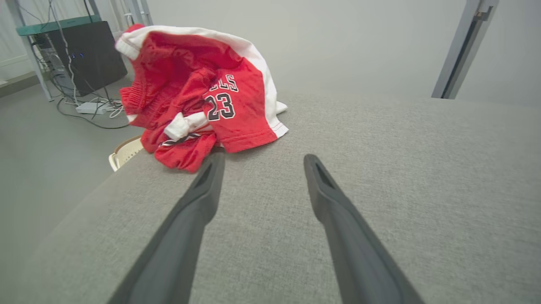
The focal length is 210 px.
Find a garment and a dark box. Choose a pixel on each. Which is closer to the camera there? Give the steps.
Garment: at (202, 97), depth: about 24.5 cm
Dark box: at (80, 55), depth: about 118.3 cm
Compare the depths: 24.5 < 118.3
Closer to the camera: garment
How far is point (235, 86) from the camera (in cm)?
25.2
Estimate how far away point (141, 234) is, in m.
0.193
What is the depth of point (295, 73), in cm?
72.8
